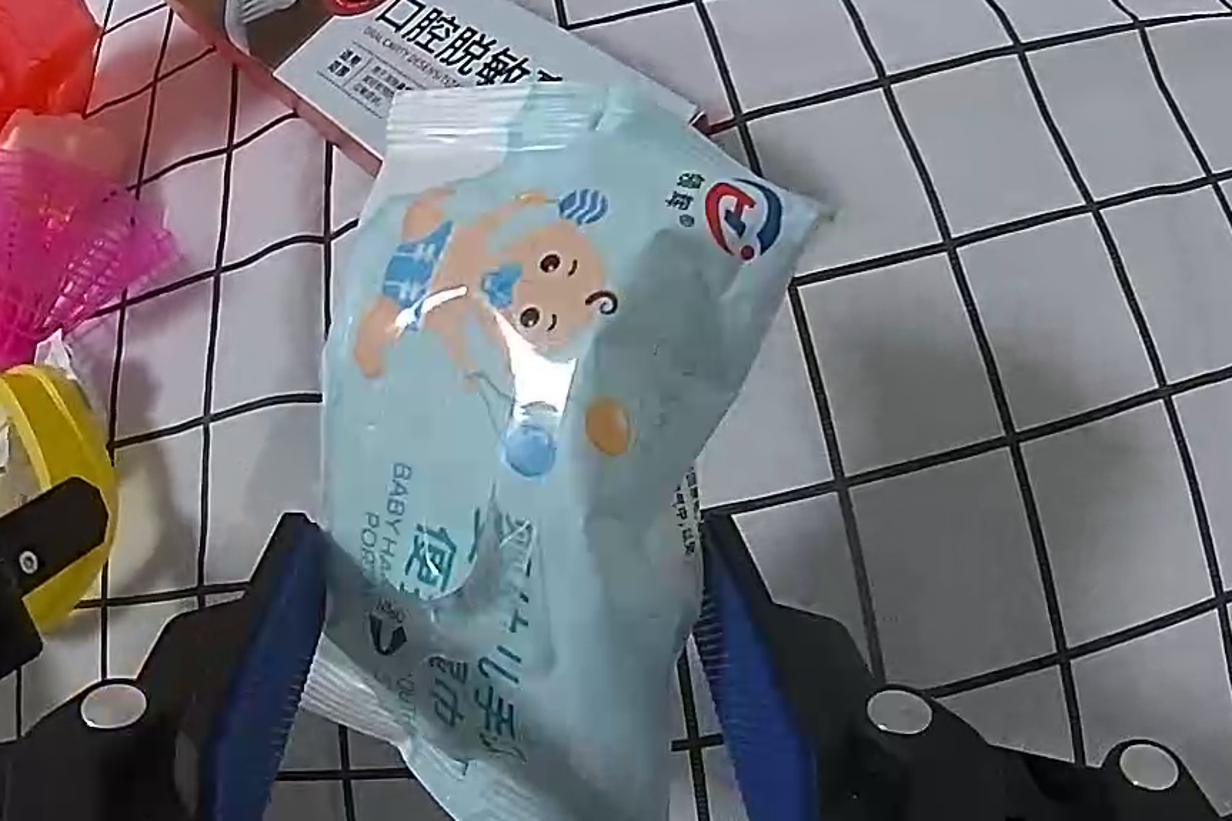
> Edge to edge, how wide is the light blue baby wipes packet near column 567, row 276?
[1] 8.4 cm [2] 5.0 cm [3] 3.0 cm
[2] 5.0 cm
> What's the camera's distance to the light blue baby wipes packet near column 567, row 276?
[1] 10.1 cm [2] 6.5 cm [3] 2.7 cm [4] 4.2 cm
[1] 10.1 cm
